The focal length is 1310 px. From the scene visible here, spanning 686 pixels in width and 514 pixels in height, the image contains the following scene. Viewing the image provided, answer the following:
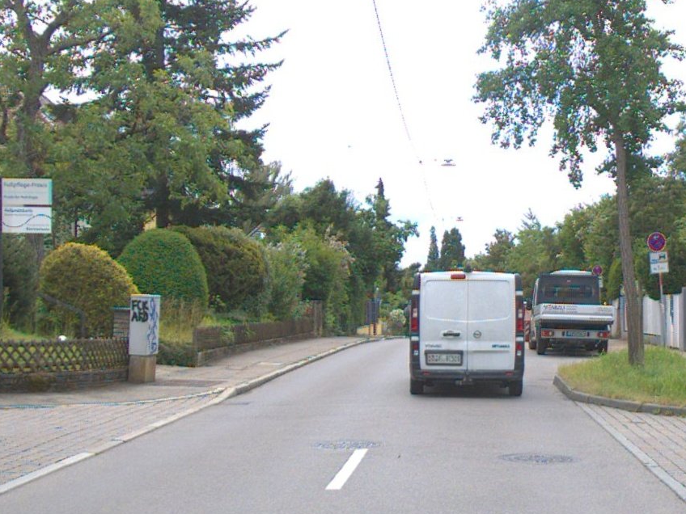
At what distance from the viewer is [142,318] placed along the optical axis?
22.6 metres

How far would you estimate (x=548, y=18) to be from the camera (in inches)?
836

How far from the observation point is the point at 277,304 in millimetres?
42915

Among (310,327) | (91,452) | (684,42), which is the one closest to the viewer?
(91,452)

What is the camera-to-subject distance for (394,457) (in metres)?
12.6

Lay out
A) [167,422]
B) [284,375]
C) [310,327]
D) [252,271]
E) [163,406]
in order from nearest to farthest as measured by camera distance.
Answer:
[167,422], [163,406], [284,375], [252,271], [310,327]

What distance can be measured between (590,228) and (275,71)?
1562cm

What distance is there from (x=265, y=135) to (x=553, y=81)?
27.9 meters

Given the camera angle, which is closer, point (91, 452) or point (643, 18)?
point (91, 452)

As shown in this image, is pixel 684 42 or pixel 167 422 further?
pixel 684 42

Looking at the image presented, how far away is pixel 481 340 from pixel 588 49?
4.85m

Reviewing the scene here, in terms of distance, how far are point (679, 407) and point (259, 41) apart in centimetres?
3567

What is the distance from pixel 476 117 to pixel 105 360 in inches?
291

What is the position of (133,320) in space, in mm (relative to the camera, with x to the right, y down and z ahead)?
(-3520, 1028, 22648)

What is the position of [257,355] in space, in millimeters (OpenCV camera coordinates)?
(-2100, 2331, 32831)

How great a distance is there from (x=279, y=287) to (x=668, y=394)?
84.8ft

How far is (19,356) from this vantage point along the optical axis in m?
20.2

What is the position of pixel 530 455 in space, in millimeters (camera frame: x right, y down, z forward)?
(1845, 1870, 12761)

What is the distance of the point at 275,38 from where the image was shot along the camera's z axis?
50907mm

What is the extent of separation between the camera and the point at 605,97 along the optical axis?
66.7ft

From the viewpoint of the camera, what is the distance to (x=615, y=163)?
73.3 feet

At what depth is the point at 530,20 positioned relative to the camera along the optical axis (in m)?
22.0

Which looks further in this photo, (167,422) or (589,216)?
(589,216)
